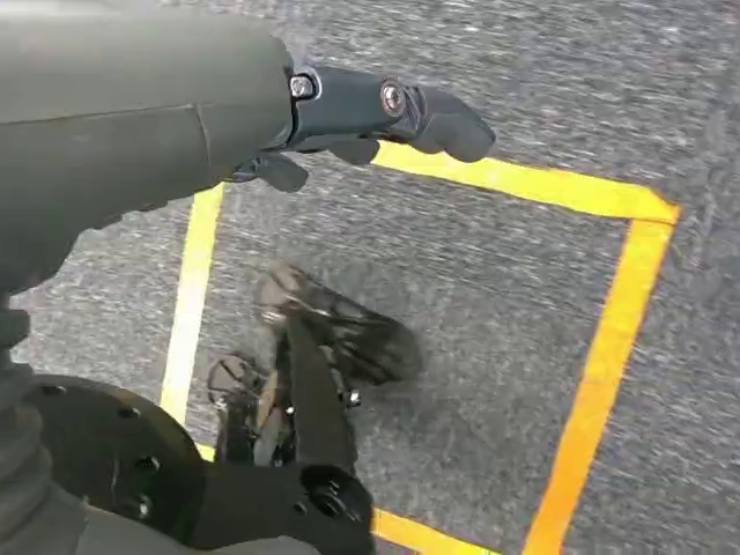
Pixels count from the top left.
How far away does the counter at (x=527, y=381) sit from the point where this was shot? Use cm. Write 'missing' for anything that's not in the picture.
missing
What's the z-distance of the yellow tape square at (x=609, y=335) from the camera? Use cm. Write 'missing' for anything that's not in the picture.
17.5
